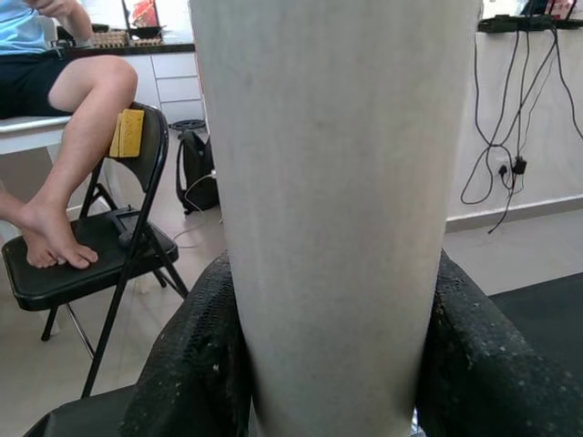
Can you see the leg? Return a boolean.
true
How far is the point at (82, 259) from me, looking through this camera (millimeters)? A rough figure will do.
864mm
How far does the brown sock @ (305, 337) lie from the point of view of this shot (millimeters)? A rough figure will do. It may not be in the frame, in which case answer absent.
absent
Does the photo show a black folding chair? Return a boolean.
true
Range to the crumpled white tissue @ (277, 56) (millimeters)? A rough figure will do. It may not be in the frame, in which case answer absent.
absent
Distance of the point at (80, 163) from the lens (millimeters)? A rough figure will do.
874mm
